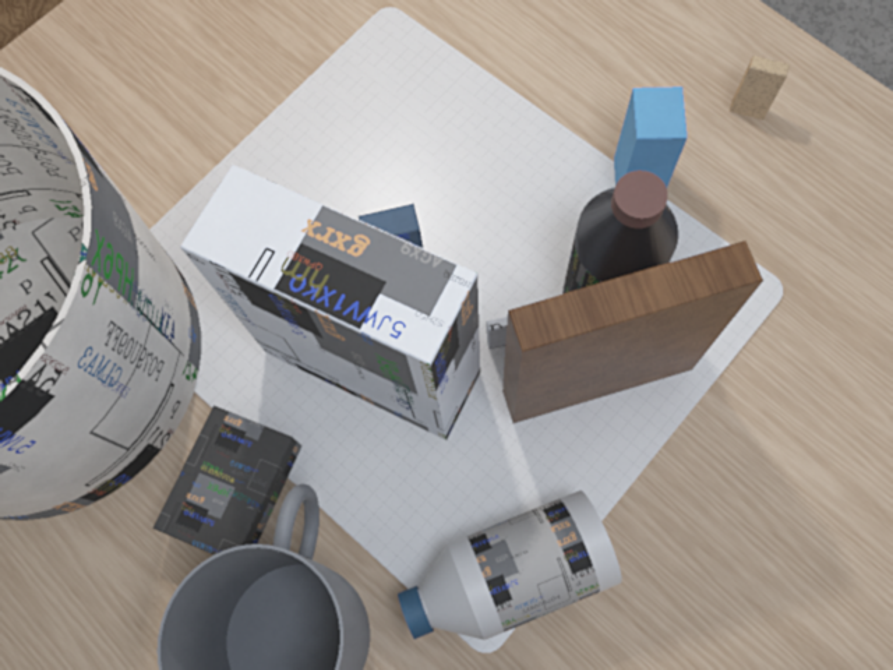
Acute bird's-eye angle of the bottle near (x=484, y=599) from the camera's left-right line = 22 degrees
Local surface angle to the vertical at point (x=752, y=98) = 0 degrees
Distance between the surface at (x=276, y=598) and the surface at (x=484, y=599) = 15cm
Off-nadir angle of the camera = 19 degrees
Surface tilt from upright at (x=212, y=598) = 1 degree
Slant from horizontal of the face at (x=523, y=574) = 9 degrees
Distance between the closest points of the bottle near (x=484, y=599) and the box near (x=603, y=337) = 6cm
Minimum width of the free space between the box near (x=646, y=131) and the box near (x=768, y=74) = 7cm
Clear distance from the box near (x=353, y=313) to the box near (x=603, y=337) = 2cm
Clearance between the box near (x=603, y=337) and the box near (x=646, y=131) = 11cm
